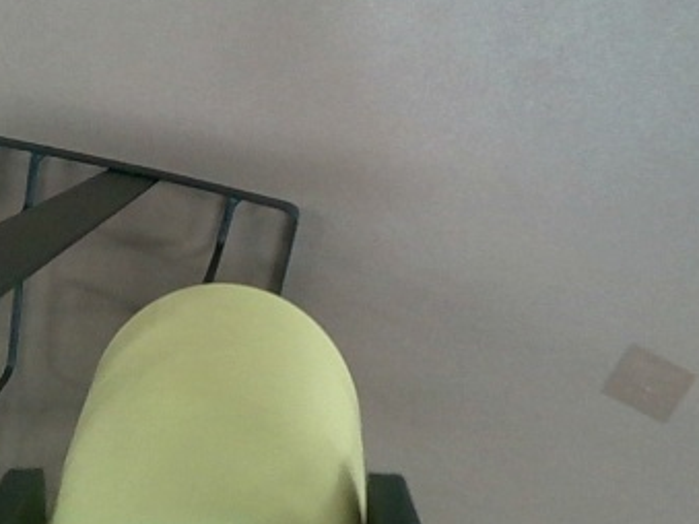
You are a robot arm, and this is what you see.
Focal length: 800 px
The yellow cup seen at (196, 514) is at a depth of 0.122 metres.
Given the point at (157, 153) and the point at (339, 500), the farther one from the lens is the point at (157, 153).
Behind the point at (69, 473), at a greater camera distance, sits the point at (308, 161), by 0.161 metres.
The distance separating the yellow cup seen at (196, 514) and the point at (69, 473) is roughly 0.039 metres.
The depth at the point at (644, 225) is 0.319 metres.
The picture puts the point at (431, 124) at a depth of 0.307 metres.
